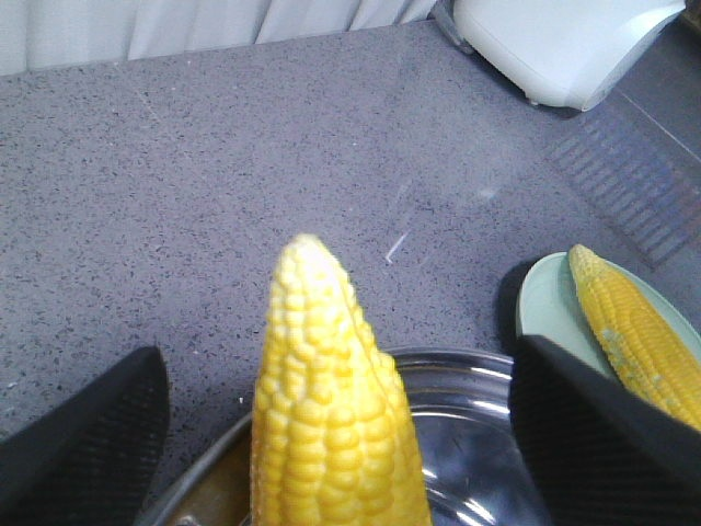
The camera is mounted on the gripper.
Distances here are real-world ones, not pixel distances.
The direct distance between point (271, 431) and point (318, 121) works out to 14.7 inches.
Of the pair point (271, 431) and point (583, 152), the one farther out is point (583, 152).
The range from the camera to point (152, 216) is 13.3 inches.
Point (371, 27) has a depth from the camera of 23.7 inches.
The Euclidean distance from point (600, 367) to point (371, 27) measures 16.3 inches.
Point (583, 152) lies at a distance from point (152, 216) of about 19.6 inches.
Measured from the camera, point (507, 52) is 24.0 inches away.
